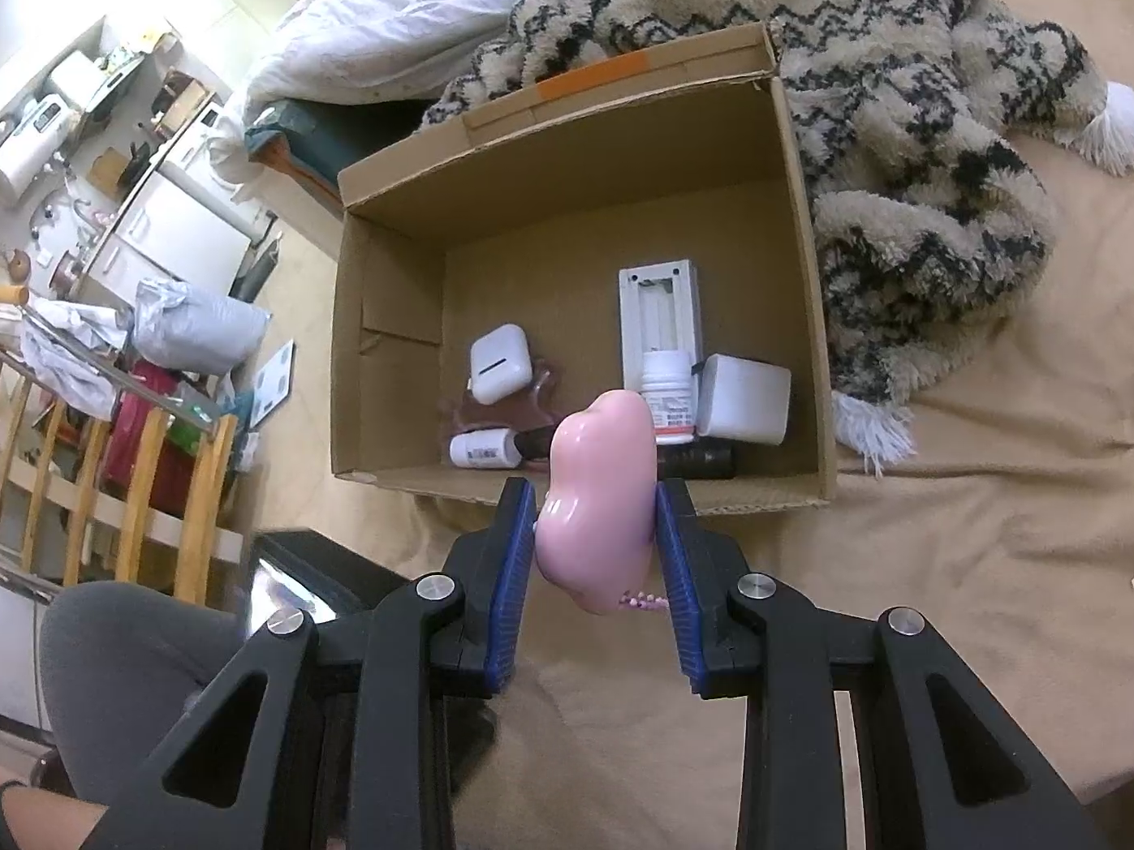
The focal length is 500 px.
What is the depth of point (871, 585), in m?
0.208
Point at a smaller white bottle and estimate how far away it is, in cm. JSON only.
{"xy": [481, 448], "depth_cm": 32.8}
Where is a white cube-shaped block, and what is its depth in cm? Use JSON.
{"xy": [745, 400], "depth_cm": 24.5}
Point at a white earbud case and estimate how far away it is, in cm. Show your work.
Pixel: (500, 363)
Edge pixels: (468, 379), (528, 349)
Span in pixels = √((528 - 468)² + (379 - 349)²) = 67 px
True span ≈ 4.5 cm
Distance = focal length · true span / span in pixels = 500 · 4.5 / 67 = 33.6 cm
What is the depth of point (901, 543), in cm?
20.9
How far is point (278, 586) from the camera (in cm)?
15.4
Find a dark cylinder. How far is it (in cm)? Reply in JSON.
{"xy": [703, 461], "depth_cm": 24.9}
